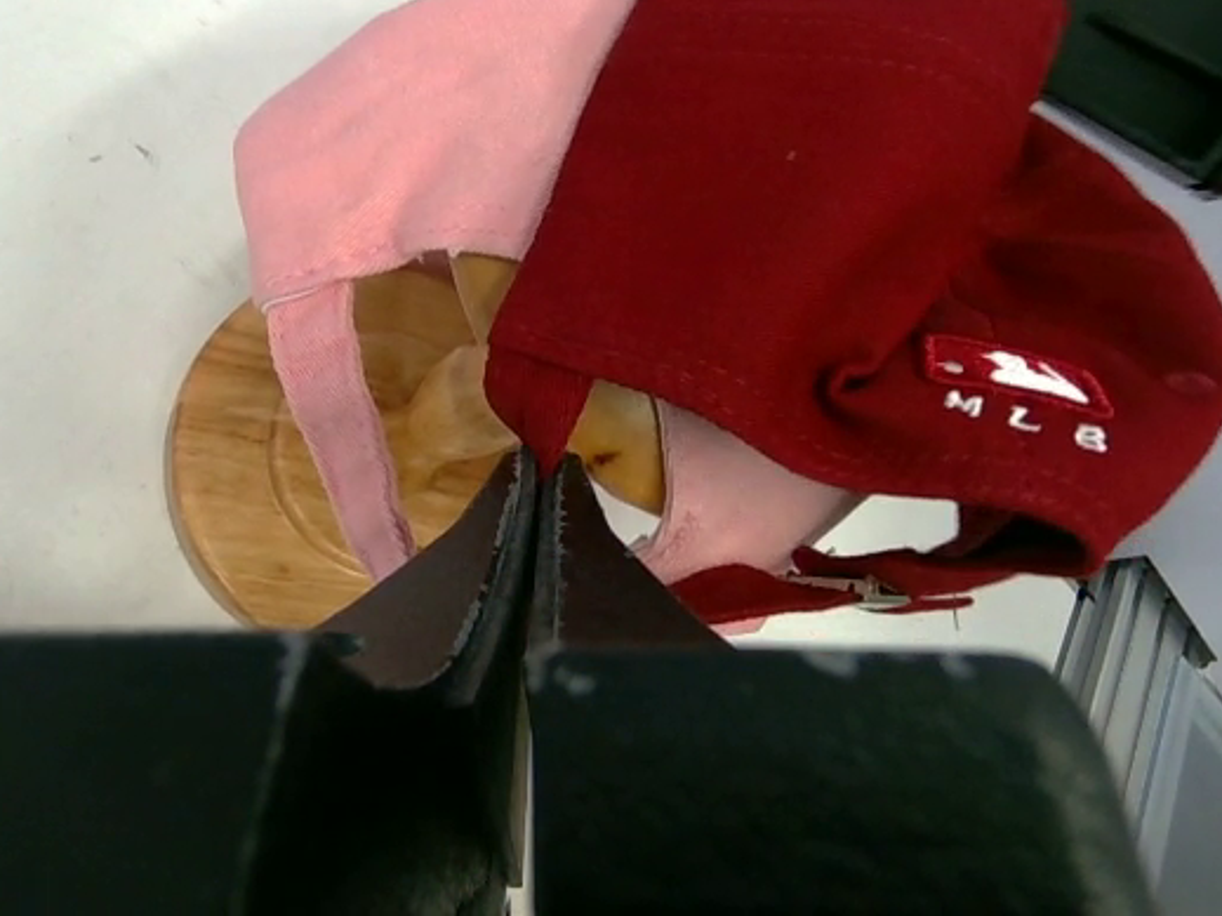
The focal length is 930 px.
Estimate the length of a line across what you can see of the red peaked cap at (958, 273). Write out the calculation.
Physical span: about 11.6 cm
Opposite edges: (517, 281), (1202, 269)
Apparent span = sqrt((1202 - 517)^2 + (281 - 269)^2) = 685 px
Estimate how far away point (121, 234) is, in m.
0.34
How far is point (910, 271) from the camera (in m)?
0.15
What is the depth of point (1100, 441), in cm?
14.2
